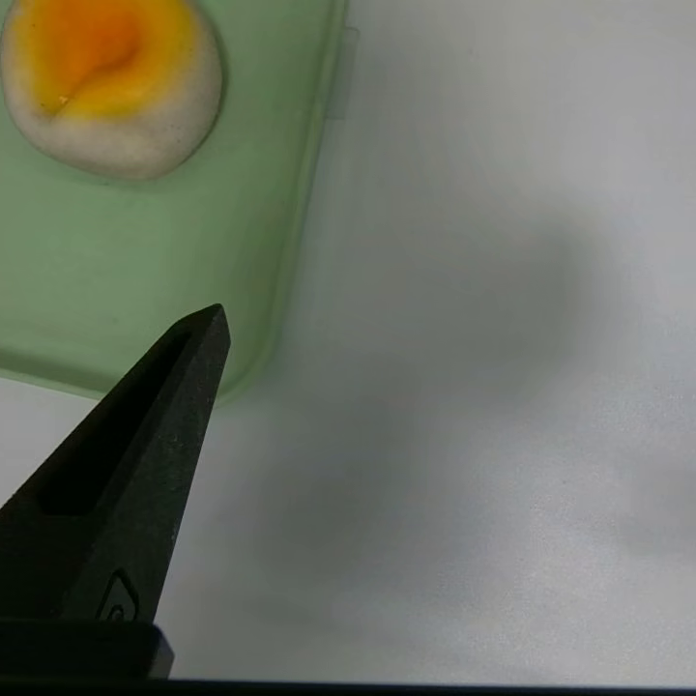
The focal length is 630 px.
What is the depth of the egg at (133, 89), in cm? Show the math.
Real span ≈ 6.4 cm
Edges: (3, 89), (220, 89)
Apparent span = 220 − 3 = 217 px
Depth = focal length × real span ÷ apparent span = 630 × 6.4 ÷ 217 = 18.6 cm
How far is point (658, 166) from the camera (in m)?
0.205
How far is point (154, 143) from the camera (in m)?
0.193
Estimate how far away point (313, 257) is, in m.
0.215
